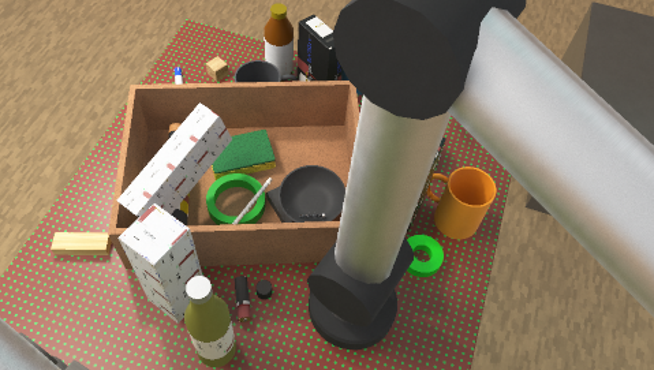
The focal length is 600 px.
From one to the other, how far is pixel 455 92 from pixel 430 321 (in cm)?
61.7

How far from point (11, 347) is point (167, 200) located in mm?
572

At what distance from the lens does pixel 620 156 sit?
15.37 inches

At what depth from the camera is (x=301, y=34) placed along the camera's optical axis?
3.677ft

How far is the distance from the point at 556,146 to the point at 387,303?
0.58m

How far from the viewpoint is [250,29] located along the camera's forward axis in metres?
2.66

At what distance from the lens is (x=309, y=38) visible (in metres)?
1.10

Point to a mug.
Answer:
[467,190]

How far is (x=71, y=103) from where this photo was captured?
2369mm

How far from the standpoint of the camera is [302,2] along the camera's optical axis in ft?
9.12

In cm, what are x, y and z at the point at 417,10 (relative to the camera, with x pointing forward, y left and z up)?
(38.6, -5.8, 11.4)

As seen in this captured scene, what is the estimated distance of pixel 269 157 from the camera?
1079mm

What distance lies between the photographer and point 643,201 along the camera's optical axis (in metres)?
0.39

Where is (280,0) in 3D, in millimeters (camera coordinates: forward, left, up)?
(2776, 219, 868)

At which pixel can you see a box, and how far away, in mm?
(163, 260), 769 mm
